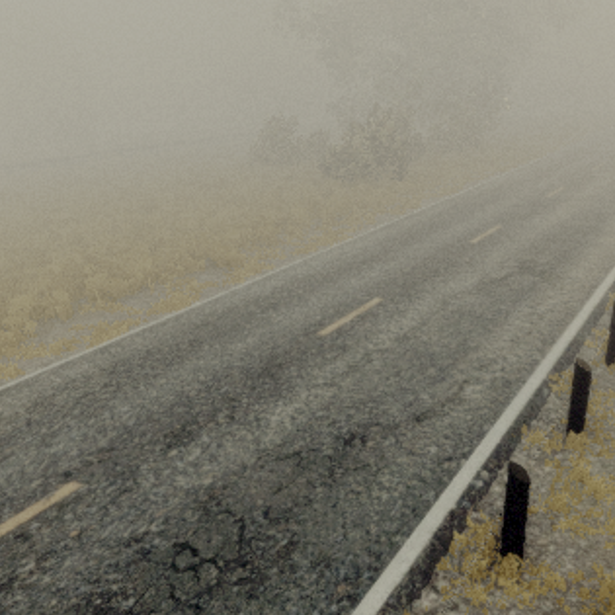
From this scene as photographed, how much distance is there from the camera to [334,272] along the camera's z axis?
1490 cm

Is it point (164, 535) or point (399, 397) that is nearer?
point (164, 535)

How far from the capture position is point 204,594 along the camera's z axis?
5.16m

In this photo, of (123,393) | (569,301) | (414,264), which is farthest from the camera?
(414,264)

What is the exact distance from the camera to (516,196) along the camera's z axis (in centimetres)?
2309

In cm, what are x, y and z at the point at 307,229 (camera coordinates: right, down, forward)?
(-1, -251, 2125)

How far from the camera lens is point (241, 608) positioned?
5.00m

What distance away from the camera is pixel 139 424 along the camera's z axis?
810 cm

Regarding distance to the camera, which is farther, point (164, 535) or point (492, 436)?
point (492, 436)

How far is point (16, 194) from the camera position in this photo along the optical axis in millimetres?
32455

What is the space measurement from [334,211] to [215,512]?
16596 mm

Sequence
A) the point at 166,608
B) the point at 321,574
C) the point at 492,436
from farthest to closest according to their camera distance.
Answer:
1. the point at 492,436
2. the point at 321,574
3. the point at 166,608

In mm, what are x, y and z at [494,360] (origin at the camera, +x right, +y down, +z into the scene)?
(2881, 846, 9626)

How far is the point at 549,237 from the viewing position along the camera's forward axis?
16843mm

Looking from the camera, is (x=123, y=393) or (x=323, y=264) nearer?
(x=123, y=393)

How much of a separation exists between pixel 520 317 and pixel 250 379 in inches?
204

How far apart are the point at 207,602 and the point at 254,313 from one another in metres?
7.65

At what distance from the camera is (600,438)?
7472mm

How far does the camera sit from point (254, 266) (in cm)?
1683
